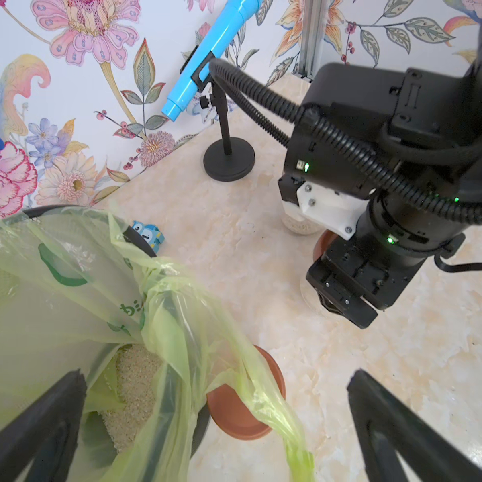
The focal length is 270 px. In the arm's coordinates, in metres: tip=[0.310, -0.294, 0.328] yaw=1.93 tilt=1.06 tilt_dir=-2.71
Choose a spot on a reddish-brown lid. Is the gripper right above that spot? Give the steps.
Reddish-brown lid: at (235, 420)
Going straight down, the gripper lands at: (237, 405)
Offset right in the picture ≈ -0.010 m
Offset up in the picture ≈ -0.006 m
Picture right, in the arm's axes = (cos(yaw), sin(yaw)) = (cos(1.93), sin(1.93)) = (-0.352, 0.936)
Picture up, in the arm's axes = (-sin(yaw), cos(yaw)) = (-0.936, -0.352)
Move = offset right × picture right + offset up × picture up = -0.010 × (-0.352, 0.936) + (-0.006) × (-0.936, -0.352) = (0.009, -0.007) m
Target = tip + move = (0.310, -0.294) + (0.009, -0.007) = (0.319, -0.301) m
Length of the move = √(0.009² + (-0.007)²) = 0.011 m
Lined up (within 0.02 m)? 0.011 < 0.02, so yes
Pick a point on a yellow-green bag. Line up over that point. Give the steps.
Yellow-green bag: at (24, 307)
Going straight down, the gripper lands at: (237, 405)
Offset right in the picture ≈ -0.205 m
Offset up in the picture ≈ 0.080 m
Picture right, in the arm's axes = (cos(yaw), sin(yaw)) = (cos(1.93), sin(1.93)) = (-0.352, 0.936)
Picture up, in the arm's axes = (-sin(yaw), cos(yaw)) = (-0.936, -0.352)
Move = offset right × picture right + offset up × picture up = -0.205 × (-0.352, 0.936) + 0.080 × (-0.936, -0.352) = (-0.003, -0.220) m
Target = tip + move = (0.310, -0.294) + (-0.003, -0.220) = (0.307, -0.514) m
Length of the move = √((-0.003)² + (-0.220)²) = 0.220 m
Lined up before moving (within 0.02 m)? 0.220 ≥ 0.02, so no
